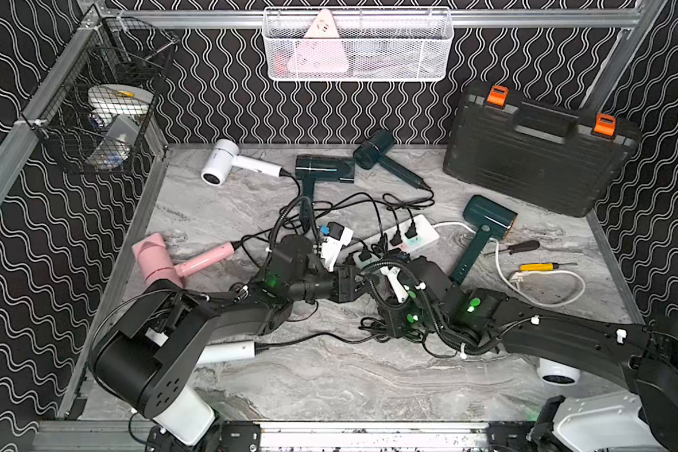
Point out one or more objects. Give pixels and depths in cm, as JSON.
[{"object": "black plastic tool case", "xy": [565, 161], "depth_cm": 94.7}, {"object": "green dryer", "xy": [310, 168], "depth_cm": 110.3}, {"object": "black handled screwdriver", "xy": [531, 244], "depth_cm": 102.1}]
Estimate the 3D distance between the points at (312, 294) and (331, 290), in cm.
3.7
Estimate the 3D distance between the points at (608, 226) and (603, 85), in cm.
35.4
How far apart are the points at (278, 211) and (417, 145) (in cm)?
45.8
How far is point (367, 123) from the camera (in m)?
1.205
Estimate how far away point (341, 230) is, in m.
0.818
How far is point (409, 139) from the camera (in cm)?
125.4
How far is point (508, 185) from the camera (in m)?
1.076
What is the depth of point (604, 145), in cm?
88.7
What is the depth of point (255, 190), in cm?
112.9
